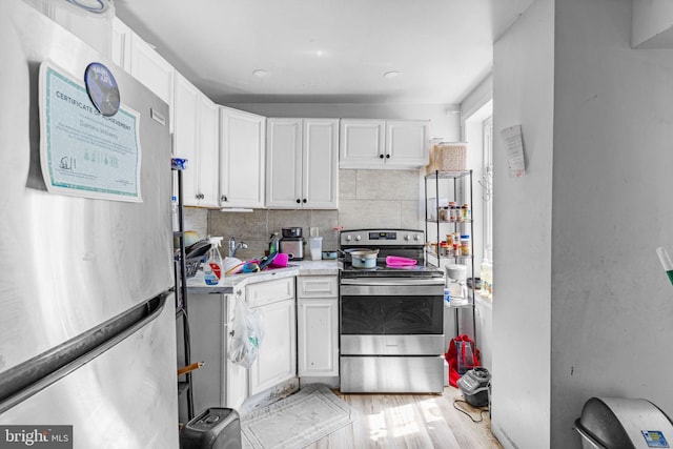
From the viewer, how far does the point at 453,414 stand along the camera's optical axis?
2.19 metres

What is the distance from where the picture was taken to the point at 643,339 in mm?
1435

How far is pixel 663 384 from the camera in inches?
56.4

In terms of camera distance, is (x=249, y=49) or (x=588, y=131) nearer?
(x=588, y=131)

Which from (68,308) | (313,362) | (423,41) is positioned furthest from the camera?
(313,362)

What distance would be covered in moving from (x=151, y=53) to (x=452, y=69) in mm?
1980

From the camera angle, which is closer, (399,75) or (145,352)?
(145,352)

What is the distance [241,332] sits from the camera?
1.96 meters

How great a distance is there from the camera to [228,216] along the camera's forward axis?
3.09m

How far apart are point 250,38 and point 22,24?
1.80 metres

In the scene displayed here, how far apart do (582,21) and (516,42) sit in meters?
0.34

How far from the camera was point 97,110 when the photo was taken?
0.56 metres

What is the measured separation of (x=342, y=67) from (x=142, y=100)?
1.93m

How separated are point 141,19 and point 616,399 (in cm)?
294

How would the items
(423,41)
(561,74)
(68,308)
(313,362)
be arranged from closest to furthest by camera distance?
(68,308) < (561,74) < (423,41) < (313,362)

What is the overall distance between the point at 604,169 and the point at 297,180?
2106 mm

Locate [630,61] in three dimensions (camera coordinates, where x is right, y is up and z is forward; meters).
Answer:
(1.27, 0.71, 1.42)

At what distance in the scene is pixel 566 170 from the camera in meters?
1.43

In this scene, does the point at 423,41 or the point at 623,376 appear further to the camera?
the point at 423,41

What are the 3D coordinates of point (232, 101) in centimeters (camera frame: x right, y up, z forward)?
(-97, 115, 306)

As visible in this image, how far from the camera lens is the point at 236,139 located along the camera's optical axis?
2.68 meters

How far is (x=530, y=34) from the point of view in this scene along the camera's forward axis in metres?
1.61

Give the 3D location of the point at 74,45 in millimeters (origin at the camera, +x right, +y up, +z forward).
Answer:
(-410, 279, 510)
